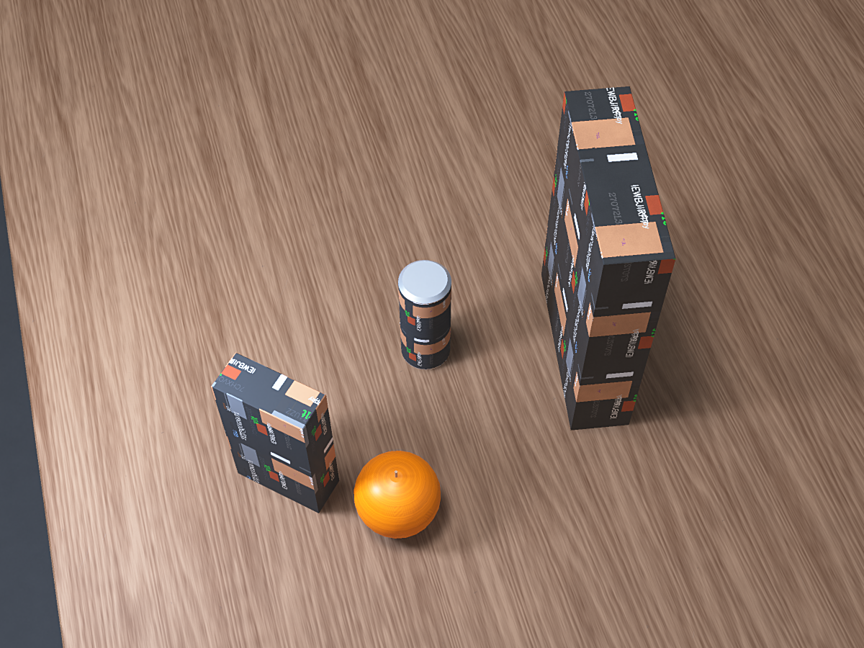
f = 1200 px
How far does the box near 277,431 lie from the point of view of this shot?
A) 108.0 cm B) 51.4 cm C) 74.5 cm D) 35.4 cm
A
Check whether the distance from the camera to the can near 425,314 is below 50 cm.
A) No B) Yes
A
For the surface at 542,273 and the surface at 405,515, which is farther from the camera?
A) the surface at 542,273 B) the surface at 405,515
A
